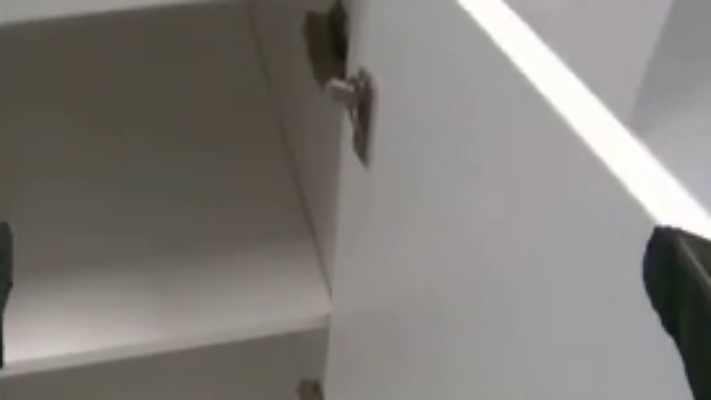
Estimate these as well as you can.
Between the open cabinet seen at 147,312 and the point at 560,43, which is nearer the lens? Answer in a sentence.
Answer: Comparing the point at 560,43 and the open cabinet seen at 147,312, the smaller distance from the camera belongs to the open cabinet seen at 147,312.
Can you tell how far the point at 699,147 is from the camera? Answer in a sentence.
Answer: Seen from the camera, the point at 699,147 lies at a depth of 140.3 cm.
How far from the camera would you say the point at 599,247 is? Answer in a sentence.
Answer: The distance from the camera to the point at 599,247 comes out to 30.1 cm.
